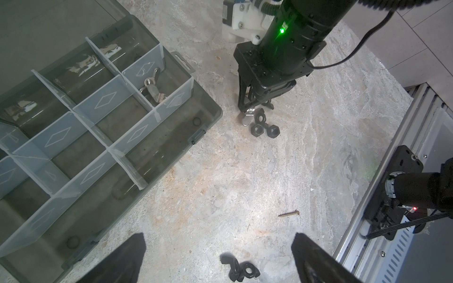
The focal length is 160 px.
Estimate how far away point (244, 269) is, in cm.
25.7
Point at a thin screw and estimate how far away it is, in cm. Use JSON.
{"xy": [295, 212], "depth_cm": 29.3}
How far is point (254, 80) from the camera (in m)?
0.19
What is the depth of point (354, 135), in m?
0.36
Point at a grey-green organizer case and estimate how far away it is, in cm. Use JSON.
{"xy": [85, 125], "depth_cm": 19.3}
